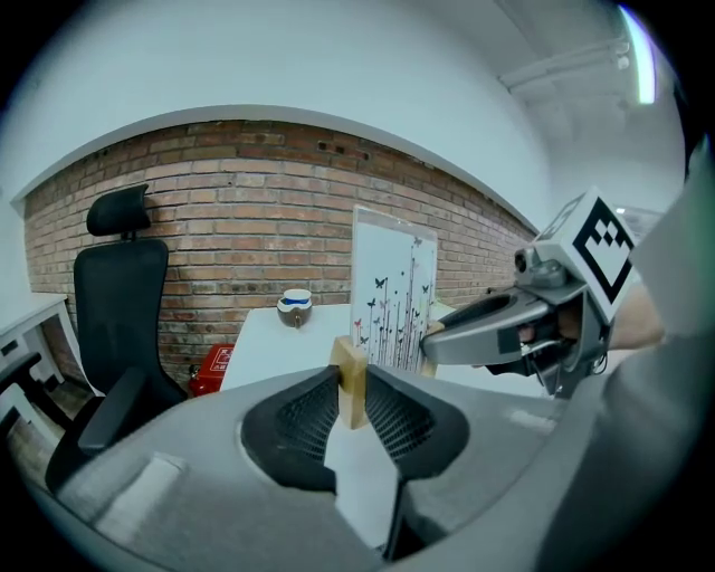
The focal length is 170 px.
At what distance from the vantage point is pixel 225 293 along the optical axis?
569mm

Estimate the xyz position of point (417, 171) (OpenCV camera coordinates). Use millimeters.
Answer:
(315, -576, 737)

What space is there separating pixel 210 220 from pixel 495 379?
966mm

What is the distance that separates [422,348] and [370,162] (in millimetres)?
785

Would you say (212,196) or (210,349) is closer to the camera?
(212,196)

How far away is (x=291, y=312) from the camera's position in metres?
0.42

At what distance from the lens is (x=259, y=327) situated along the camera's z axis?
1.371 ft

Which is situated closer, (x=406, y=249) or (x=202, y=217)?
(x=406, y=249)

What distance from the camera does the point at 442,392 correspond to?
0.07 m

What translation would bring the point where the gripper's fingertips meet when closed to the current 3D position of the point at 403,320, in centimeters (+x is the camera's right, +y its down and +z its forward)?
(3.0, -2.6, 1.6)

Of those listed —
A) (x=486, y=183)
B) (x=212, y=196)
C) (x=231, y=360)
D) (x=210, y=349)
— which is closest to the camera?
(x=231, y=360)

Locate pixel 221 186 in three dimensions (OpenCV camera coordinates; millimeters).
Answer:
(-489, -362, 470)

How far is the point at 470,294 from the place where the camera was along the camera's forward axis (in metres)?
1.15

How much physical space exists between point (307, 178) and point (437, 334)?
0.69 meters

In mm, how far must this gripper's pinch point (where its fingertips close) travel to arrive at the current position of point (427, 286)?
76

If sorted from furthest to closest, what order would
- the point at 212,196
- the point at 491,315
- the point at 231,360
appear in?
the point at 212,196 > the point at 231,360 > the point at 491,315

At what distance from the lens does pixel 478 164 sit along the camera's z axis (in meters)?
0.71

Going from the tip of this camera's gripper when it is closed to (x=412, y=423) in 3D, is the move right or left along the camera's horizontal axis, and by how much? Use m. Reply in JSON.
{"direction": "right", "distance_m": 0.019}

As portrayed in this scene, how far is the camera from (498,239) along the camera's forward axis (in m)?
1.16

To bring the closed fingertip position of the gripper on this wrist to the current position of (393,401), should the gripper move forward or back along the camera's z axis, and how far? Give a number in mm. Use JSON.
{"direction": "back", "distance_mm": 31}

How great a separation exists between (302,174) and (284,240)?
0.877 ft

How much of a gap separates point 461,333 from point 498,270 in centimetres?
169.8

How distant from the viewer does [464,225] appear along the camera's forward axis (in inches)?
37.30

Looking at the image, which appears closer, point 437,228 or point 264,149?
point 264,149

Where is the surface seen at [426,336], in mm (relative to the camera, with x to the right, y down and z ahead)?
(60, 45, 134)

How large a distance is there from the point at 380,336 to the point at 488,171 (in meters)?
1.25

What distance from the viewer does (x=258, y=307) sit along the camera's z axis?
0.63 metres
